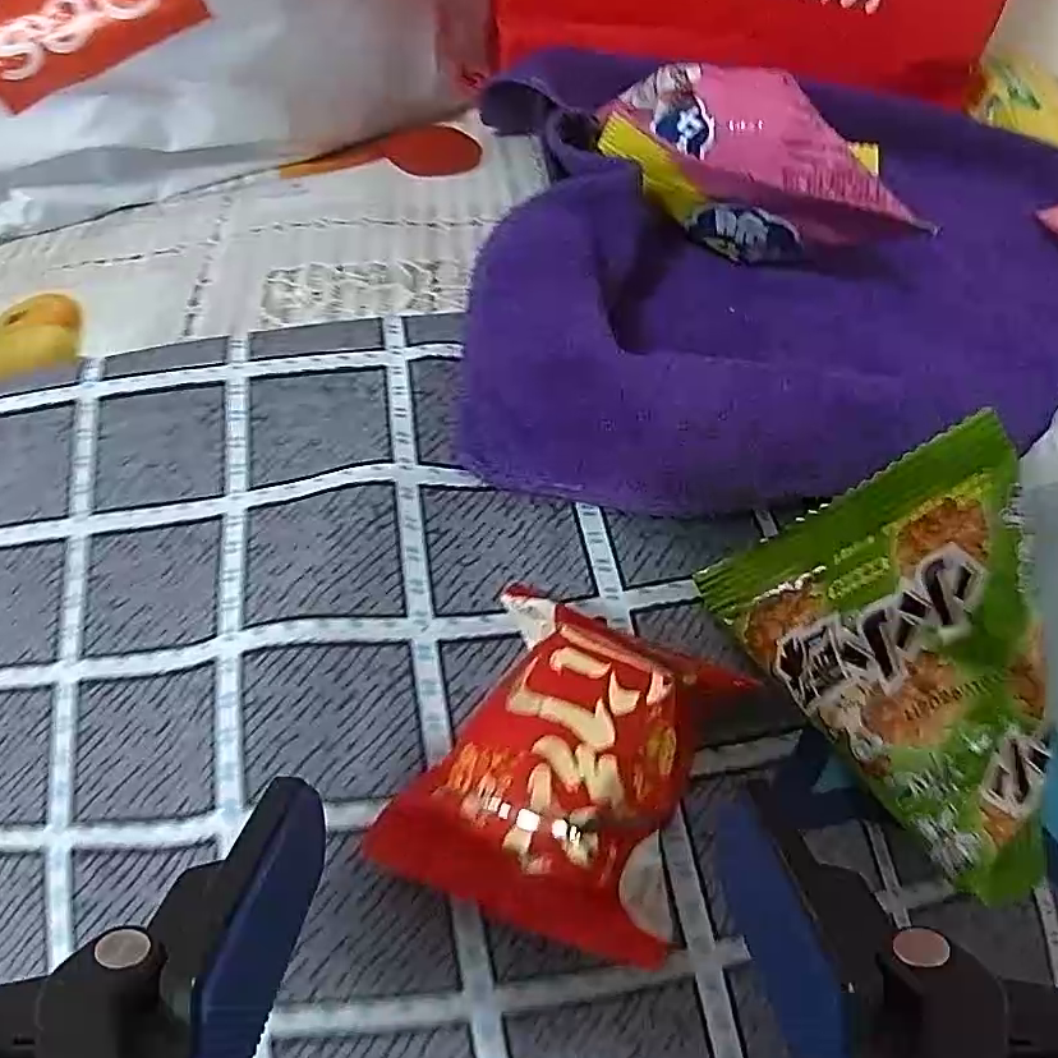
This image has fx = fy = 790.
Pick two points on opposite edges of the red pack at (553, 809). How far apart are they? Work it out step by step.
True size: about 5.7 cm
Edges: (506, 925), (625, 633)
Size in the image = sqrt((625 - 506)^2 + (925 - 633)^2) = 315 px
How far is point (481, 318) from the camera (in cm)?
17.7
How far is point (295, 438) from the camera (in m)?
0.19
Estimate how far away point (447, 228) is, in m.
0.25
